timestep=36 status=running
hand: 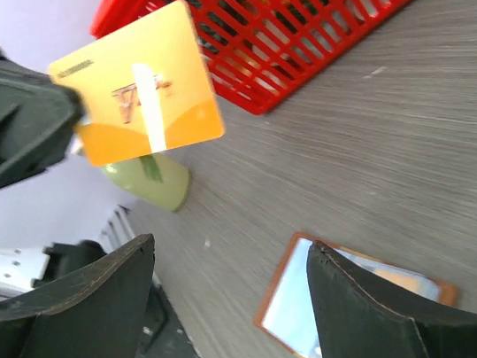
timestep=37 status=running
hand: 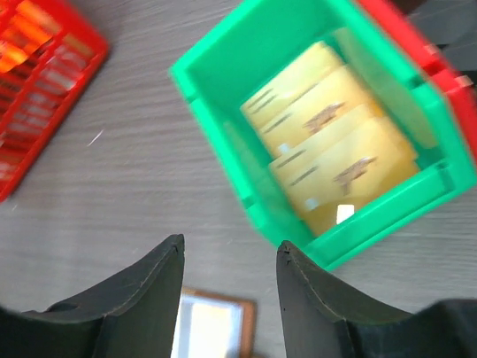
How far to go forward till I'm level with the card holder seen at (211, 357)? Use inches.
About 0.2 in, forward only.
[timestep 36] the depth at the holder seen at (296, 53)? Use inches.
That's 16.3 in.
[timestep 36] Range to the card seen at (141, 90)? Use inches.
The depth is 6.1 in.
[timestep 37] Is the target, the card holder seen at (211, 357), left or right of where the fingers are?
left
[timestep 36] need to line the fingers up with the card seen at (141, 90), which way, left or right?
That's left.
